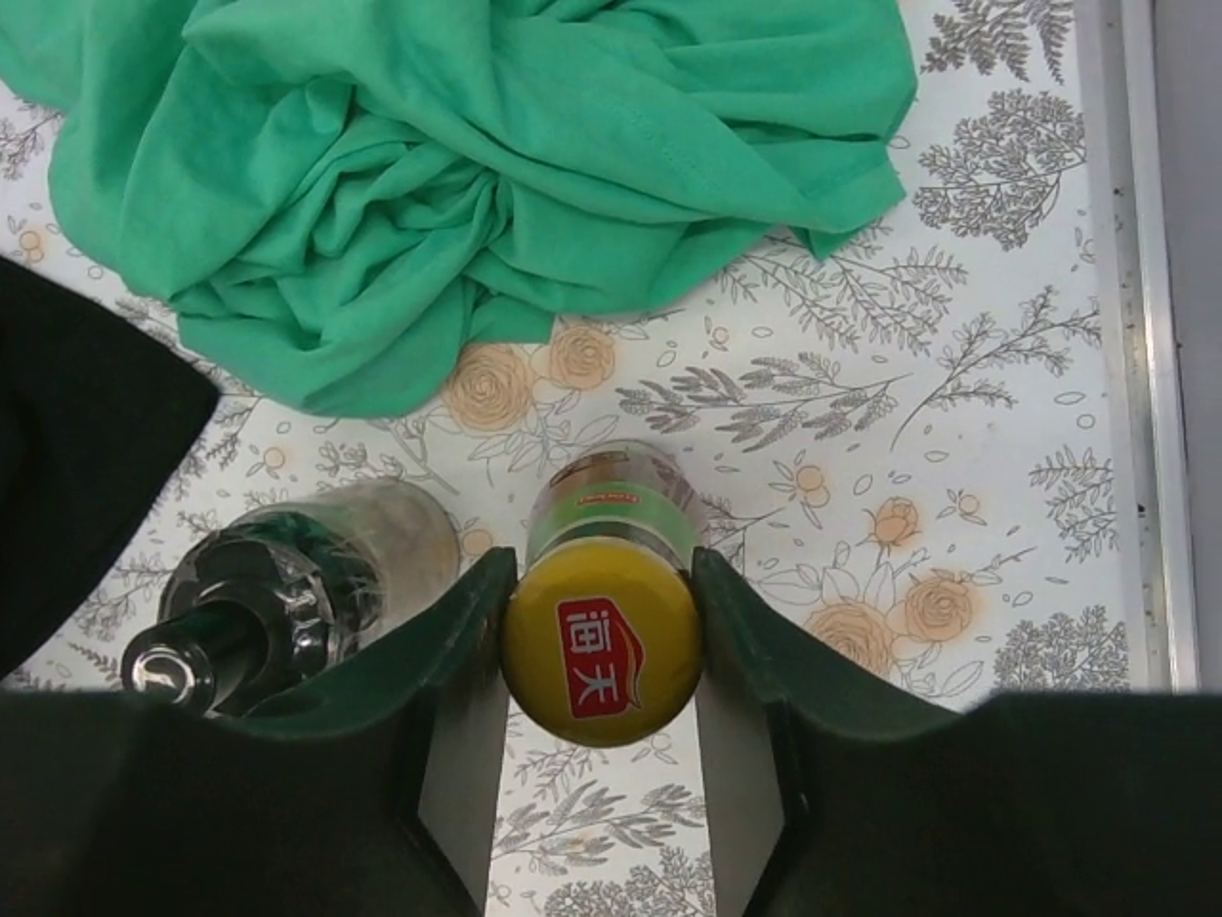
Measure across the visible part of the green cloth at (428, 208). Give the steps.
Actual size ≈ 28.6 cm
Edges: (56, 208), (886, 208)
Apparent size = 886 − 56 = 830 px
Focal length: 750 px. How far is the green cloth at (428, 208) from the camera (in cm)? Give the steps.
Depth = focal length × actual size ÷ apparent size = 750 × 28.6 ÷ 830 = 25.8 cm
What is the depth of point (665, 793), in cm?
31.4
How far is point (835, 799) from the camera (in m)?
0.053
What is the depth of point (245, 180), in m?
0.244
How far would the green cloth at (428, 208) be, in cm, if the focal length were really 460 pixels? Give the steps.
Depth = focal length × actual size ÷ apparent size = 460 × 28.6 ÷ 830 = 15.9 cm
